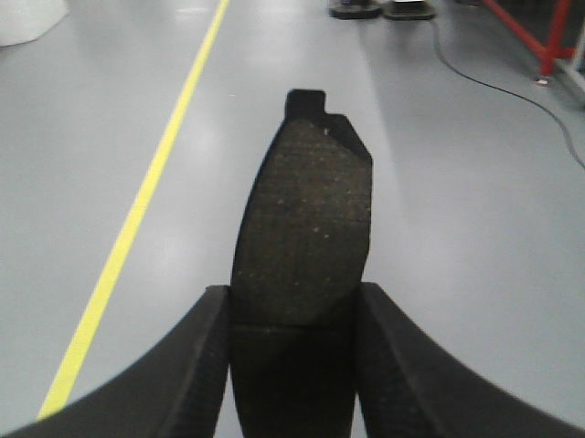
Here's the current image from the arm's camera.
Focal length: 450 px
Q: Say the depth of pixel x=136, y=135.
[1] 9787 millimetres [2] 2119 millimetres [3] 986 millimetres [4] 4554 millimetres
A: 2
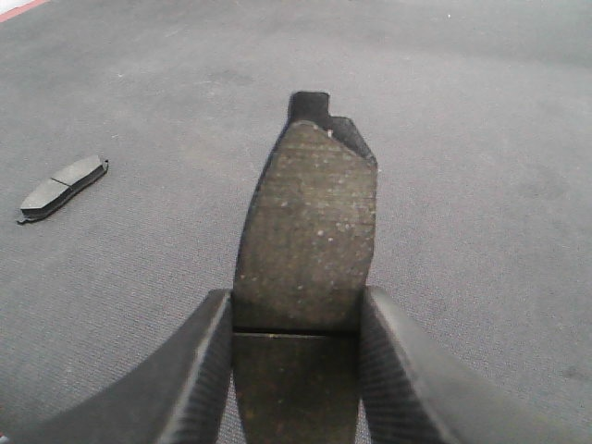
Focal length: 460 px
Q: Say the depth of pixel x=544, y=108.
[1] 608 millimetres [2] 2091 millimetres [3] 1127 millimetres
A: 1
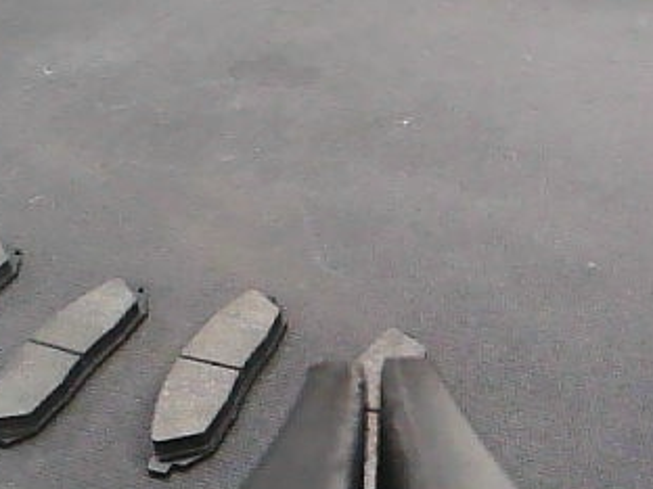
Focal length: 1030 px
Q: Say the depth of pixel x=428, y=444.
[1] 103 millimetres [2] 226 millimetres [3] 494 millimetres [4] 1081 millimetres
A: 1
